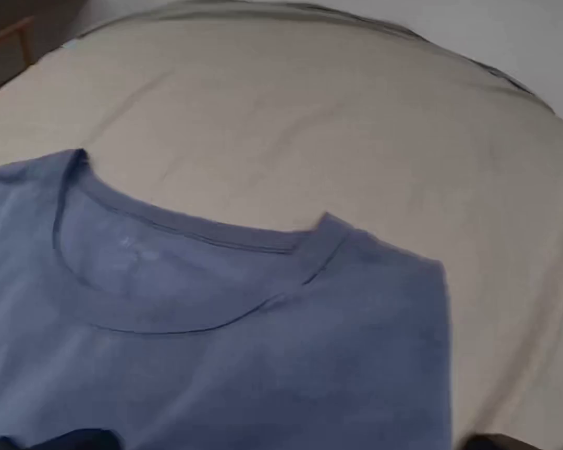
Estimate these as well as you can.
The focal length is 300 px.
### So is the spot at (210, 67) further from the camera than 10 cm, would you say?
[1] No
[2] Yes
2

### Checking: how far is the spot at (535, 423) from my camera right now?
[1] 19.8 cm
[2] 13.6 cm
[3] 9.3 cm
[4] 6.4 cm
3

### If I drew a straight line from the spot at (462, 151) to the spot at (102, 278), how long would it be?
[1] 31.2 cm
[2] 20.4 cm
1

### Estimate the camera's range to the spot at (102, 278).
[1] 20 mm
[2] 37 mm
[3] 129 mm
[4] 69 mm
3

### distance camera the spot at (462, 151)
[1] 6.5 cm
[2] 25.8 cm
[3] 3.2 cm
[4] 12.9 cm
2

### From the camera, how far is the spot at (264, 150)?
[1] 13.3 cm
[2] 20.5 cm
2

